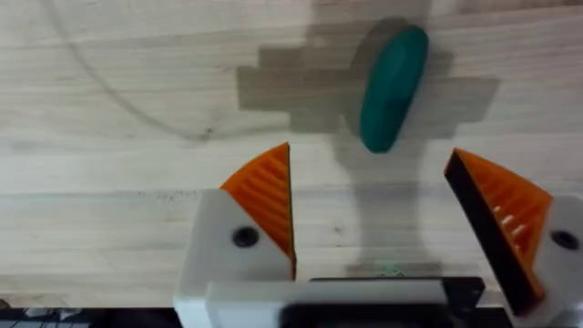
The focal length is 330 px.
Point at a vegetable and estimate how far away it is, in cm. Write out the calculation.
Location: (393, 87)
Edge pixels: (366, 146), (416, 26)
Size in the image = √((416 − 366)² + (146 − 26)²) = 130 px
Physical size ≈ 8.0 cm
Depth = focal length × physical size ÷ size in the image = 330 × 8.0 ÷ 130 = 20.3 cm
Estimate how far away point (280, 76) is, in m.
0.23
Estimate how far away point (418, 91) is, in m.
0.23
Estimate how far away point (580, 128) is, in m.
0.24
